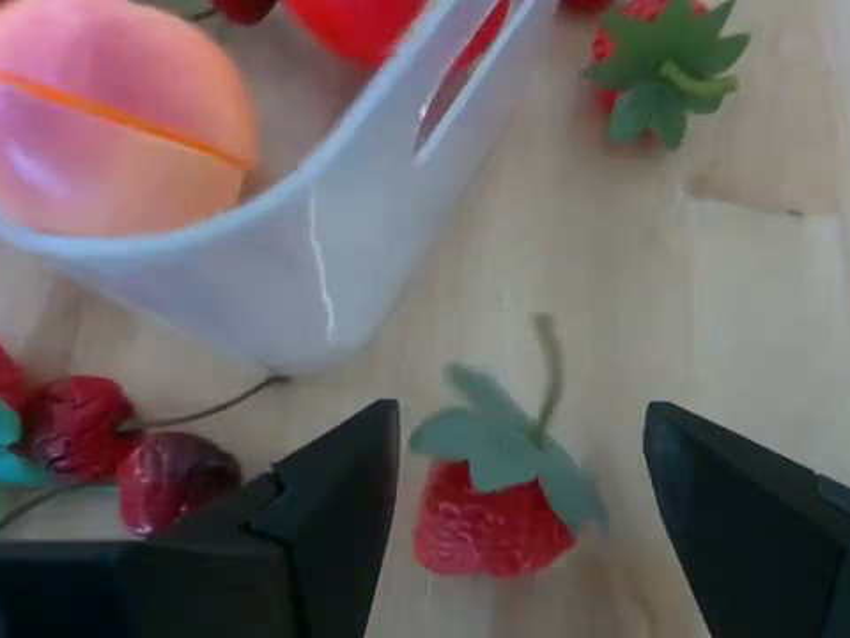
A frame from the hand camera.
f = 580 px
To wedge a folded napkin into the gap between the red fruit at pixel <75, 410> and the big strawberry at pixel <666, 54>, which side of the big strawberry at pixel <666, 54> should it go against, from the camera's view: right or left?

left

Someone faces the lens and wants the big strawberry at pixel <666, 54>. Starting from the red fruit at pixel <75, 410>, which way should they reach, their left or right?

left

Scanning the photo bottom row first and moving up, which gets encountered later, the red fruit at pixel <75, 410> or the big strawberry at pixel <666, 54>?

the big strawberry

